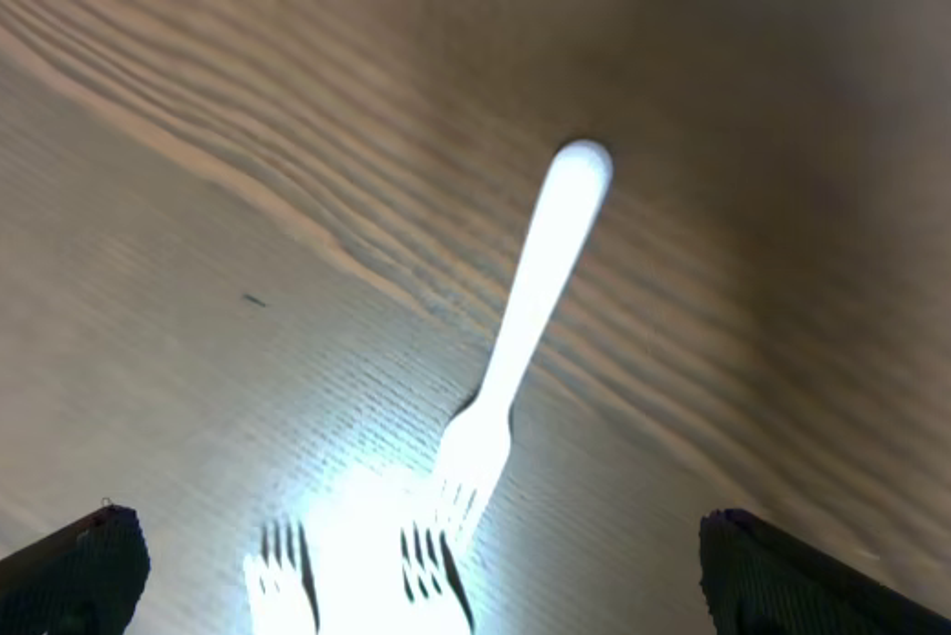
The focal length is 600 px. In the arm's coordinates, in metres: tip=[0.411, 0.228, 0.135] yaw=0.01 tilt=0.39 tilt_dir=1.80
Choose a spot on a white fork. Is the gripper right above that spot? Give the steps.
White fork: pixel (474, 441)
Spot straight below the gripper: (444, 386)
Offset right in the image ≈ 0.013 m
Offset up in the image ≈ -0.022 m
Image right, in the arm's axes = (cos(yaw), sin(yaw)) = (cos(0.01), sin(0.01)) = (1.000, 0.010)
Image up, in the arm's axes = (-sin(yaw), cos(yaw)) = (-0.010, 1.000)
Move = offset right × image right + offset up × image up = 0.013 × (1.000, 0.010) + (-0.022) × (-0.010, 1.000) = (0.013, -0.022) m
Target = tip + move = (0.411, 0.228) + (0.013, -0.022) = (0.424, 0.206) m
Distance to move = √(0.013² + (-0.022)²) = 0.026 m
Lined up (within 0.02 m)? 0.026 ≥ 0.02, so no
